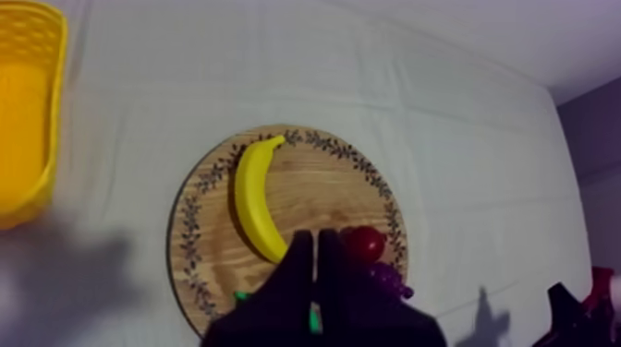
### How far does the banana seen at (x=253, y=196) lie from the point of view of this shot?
~38.8 centimetres.

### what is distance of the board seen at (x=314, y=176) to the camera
~47.4 centimetres.

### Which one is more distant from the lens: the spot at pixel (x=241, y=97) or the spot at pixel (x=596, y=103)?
The spot at pixel (x=596, y=103).

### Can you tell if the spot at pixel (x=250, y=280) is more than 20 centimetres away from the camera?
Yes.

